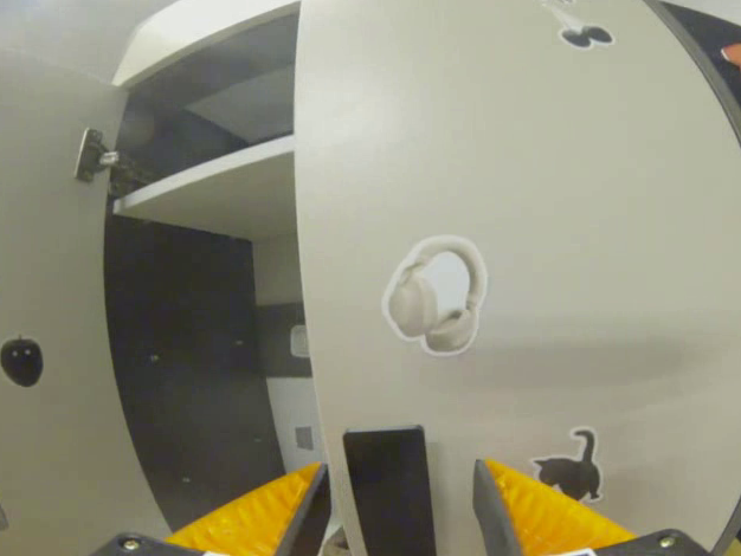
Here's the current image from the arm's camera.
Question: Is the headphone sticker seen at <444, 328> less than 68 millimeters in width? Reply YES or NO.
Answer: YES

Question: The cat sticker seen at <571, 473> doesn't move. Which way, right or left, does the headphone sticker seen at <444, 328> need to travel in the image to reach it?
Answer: right

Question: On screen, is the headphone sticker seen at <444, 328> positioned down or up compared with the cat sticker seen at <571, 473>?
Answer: up

